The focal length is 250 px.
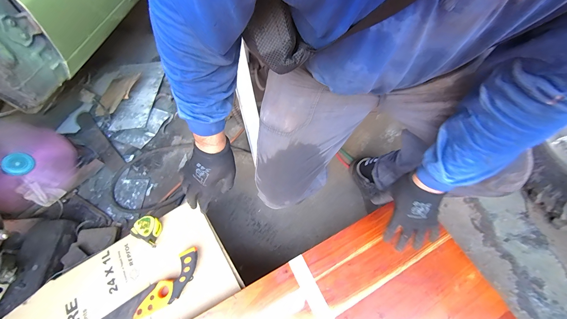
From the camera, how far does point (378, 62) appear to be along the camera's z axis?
32.1 centimetres

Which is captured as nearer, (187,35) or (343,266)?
(187,35)

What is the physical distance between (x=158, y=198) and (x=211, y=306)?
598 mm

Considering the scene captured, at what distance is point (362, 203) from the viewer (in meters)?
1.003

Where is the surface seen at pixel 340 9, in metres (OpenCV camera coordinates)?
(0.055, -0.144, 0.237)

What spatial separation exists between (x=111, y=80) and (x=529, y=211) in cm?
214.0

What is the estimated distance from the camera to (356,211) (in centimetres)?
98.3

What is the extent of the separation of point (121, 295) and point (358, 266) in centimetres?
60.4

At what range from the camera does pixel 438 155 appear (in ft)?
1.434

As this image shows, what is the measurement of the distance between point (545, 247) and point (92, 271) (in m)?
1.456

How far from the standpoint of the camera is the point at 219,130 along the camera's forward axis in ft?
1.535

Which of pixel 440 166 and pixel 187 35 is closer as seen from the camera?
pixel 187 35

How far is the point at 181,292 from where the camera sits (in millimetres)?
610

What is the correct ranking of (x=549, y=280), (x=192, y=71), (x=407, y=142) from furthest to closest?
(x=549, y=280)
(x=407, y=142)
(x=192, y=71)

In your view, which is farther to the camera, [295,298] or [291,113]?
[295,298]

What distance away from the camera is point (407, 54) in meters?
0.305

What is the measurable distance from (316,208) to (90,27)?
3.480ft

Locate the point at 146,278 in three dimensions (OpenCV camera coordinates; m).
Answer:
(-0.353, 0.305, 0.635)

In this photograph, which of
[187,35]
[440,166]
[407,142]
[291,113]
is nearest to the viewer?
[187,35]

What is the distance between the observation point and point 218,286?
0.623 metres

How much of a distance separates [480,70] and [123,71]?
1.799 metres

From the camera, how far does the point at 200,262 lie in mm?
653

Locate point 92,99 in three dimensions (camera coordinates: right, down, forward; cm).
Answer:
(-103.5, -32.8, 134.0)
